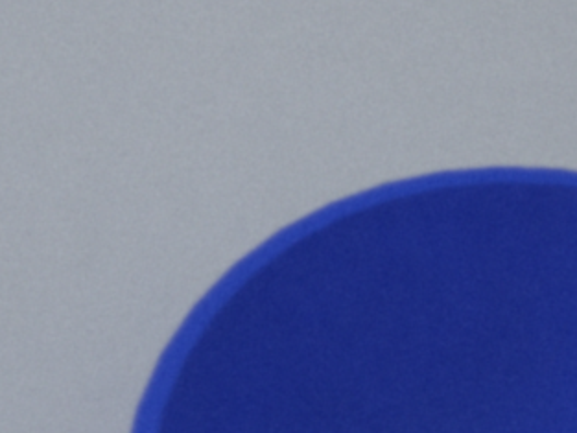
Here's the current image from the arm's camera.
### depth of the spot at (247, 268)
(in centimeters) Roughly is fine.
It's roughly 13 centimeters from the lens.

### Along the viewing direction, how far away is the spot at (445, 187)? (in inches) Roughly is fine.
Its depth is about 5 inches.

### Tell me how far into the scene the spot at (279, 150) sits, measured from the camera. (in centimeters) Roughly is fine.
About 19 centimeters from the camera.

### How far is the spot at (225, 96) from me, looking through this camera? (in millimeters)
Somewhere near 197 millimeters.

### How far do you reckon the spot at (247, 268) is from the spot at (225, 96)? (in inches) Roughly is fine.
I get 3 inches.

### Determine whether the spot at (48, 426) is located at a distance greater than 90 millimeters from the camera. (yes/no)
Yes

